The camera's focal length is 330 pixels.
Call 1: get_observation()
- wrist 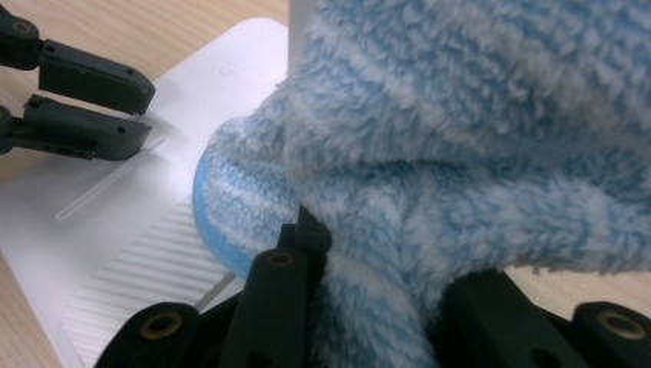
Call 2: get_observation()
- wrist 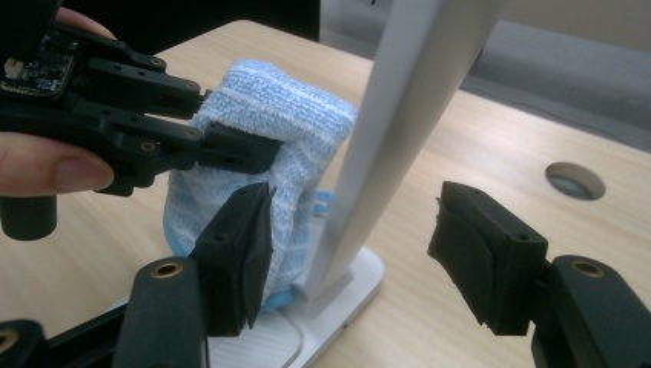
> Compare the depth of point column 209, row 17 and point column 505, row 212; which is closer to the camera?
Closer: point column 505, row 212
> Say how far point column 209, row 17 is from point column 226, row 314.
They're about 100.9 cm apart.
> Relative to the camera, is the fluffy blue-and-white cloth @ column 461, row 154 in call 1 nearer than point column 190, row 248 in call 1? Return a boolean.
True
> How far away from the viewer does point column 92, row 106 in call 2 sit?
Roughly 13.4 cm from the viewpoint.
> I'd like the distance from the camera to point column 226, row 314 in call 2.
Depth: 7.0 cm.
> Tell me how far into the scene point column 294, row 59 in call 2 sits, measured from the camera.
Depth: 47.3 cm.
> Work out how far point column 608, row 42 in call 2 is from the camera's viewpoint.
Looks like 115.6 cm.
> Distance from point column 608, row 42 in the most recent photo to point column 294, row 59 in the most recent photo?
~127.8 cm
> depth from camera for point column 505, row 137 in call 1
It's roughly 6.4 cm from the lens.
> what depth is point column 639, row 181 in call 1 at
Estimated at 6.1 cm.
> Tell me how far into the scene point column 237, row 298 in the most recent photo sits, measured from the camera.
7.0 cm or so.
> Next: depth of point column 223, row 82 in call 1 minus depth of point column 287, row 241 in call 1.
My estimate is 8.6 cm.
